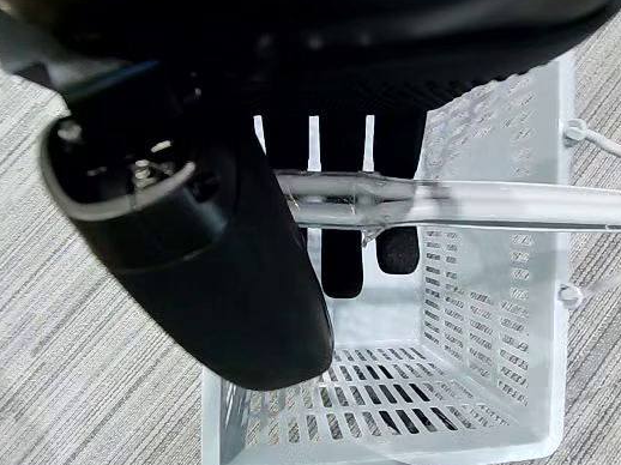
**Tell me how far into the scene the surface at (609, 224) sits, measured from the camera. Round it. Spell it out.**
five inches

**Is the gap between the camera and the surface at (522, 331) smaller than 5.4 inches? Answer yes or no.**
no

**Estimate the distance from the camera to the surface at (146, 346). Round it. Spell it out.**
twenty-seven inches

